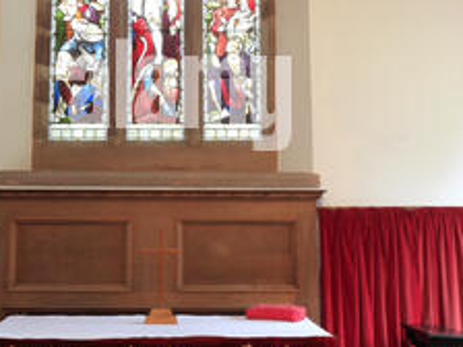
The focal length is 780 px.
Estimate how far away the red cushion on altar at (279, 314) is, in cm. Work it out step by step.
Endpoints: (245, 311), (306, 314)
Physical size ≈ 38.7 cm
Apparent size = sqrt((306 - 245)^2 + (314 - 311)^2) = 61 px
Distance from the camera = focal length * physical size / apparent size = 780 * 38.7 / 61 = 494.9 cm
